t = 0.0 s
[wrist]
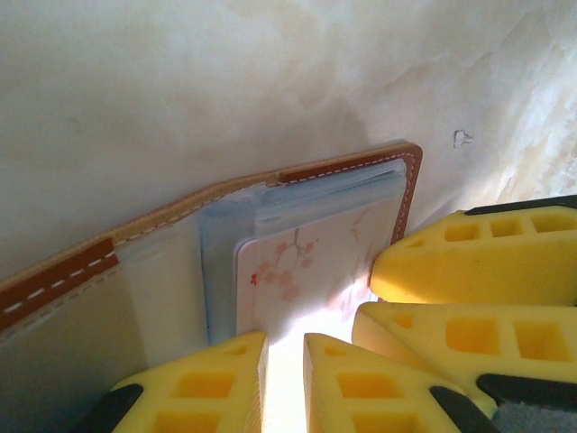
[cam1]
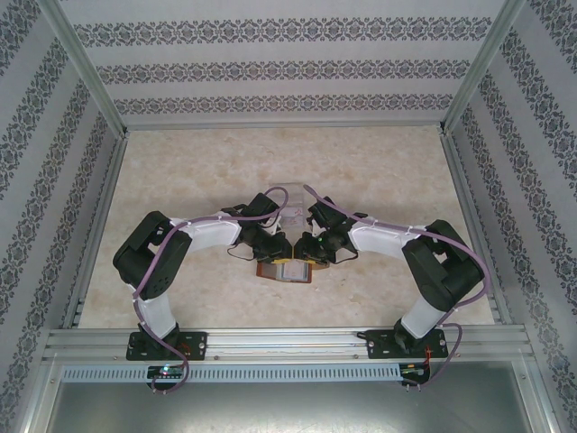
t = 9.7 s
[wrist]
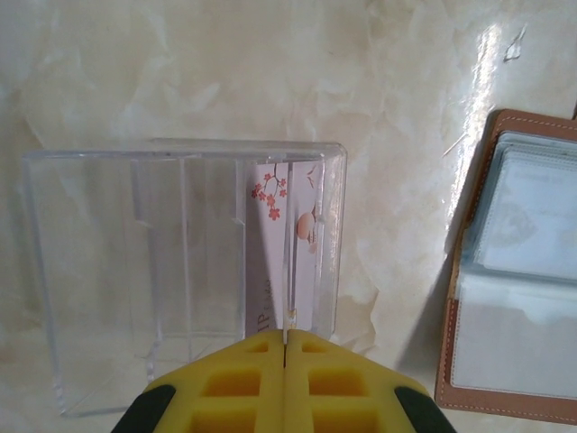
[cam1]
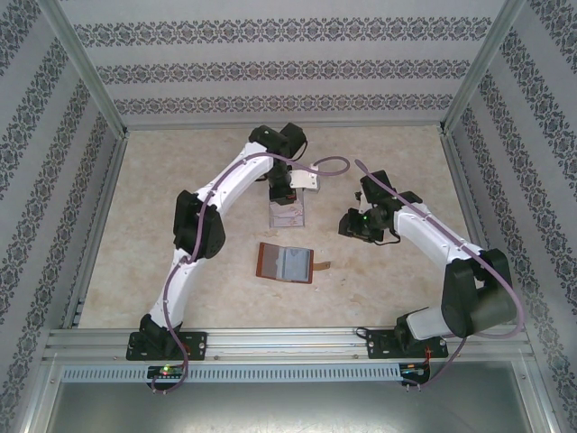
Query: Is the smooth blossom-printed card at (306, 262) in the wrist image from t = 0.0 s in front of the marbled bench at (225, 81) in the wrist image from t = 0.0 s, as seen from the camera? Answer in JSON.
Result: {"estimate": false}
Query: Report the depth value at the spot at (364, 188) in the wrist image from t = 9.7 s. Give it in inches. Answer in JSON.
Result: {"estimate_in": 7.2}
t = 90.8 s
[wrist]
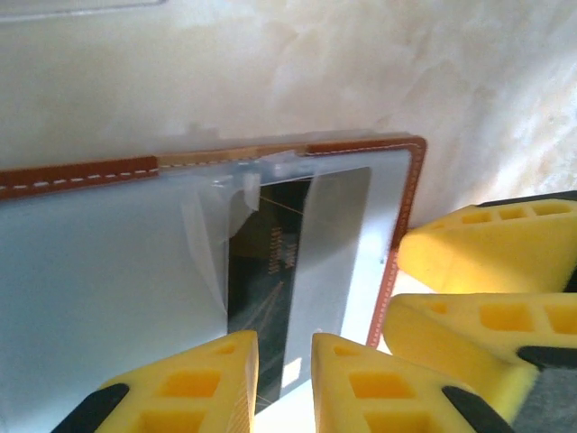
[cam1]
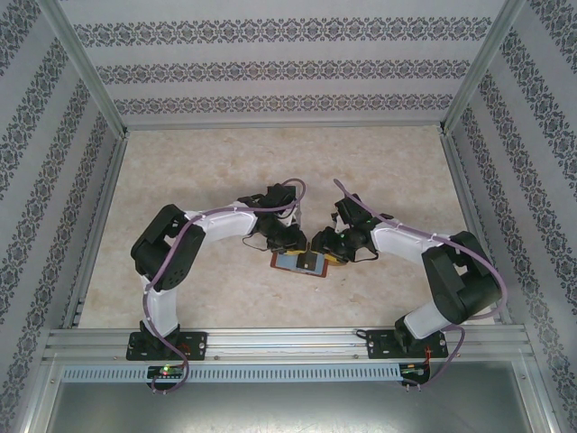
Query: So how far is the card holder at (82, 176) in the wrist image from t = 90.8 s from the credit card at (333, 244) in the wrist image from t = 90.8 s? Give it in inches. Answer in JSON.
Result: {"estimate_in": 3.3}
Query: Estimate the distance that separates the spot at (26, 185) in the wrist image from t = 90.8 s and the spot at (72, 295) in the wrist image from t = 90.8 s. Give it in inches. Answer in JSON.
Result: {"estimate_in": 1.1}
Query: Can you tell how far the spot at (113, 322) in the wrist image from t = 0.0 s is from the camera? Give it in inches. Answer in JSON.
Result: {"estimate_in": 2.8}
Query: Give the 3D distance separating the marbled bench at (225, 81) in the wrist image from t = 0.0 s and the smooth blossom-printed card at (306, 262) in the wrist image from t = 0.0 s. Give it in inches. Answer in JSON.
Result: {"estimate_in": 1.9}
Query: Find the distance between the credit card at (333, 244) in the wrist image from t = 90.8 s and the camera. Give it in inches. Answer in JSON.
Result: {"estimate_in": 5.1}
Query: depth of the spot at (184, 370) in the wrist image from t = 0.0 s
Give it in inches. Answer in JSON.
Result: {"estimate_in": 2.8}
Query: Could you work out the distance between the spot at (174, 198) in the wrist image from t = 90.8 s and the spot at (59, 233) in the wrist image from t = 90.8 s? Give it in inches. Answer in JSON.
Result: {"estimate_in": 1.0}
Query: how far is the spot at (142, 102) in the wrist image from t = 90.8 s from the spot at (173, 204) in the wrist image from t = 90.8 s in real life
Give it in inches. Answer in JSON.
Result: {"estimate_in": 1.0}
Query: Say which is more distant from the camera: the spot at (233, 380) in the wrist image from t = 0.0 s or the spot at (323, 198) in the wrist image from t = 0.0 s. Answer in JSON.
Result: {"estimate": "spot at (323, 198) in the wrist image from t = 0.0 s"}
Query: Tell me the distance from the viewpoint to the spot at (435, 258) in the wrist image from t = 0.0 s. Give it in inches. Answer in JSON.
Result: {"estimate_in": 4.2}
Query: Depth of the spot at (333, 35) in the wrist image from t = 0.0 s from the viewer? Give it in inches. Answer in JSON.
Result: {"estimate_in": 3.2}
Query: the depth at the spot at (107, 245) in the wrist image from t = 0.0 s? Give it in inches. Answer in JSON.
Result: {"estimate_in": 2.7}
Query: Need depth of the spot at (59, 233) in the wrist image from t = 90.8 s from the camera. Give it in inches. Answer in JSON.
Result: {"estimate_in": 2.9}
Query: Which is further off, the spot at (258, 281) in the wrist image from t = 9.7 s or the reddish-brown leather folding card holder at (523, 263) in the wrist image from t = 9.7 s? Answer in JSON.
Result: {"estimate": "reddish-brown leather folding card holder at (523, 263) in the wrist image from t = 9.7 s"}
